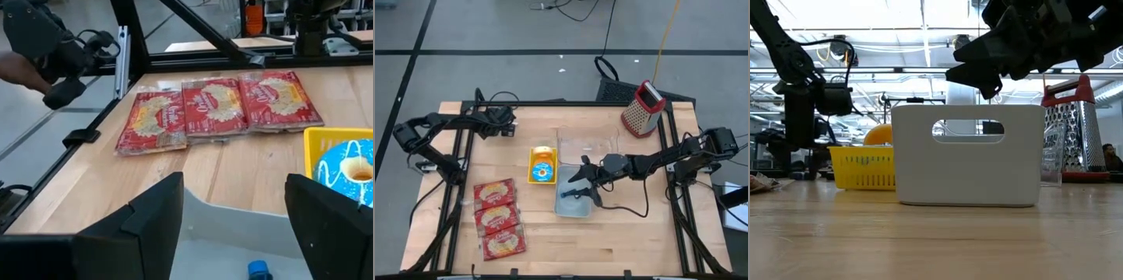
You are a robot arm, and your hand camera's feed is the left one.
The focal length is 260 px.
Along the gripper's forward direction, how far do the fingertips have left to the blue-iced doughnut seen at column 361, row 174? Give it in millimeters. 99 mm
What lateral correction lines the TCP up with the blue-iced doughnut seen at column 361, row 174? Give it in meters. Right: 0.121 m
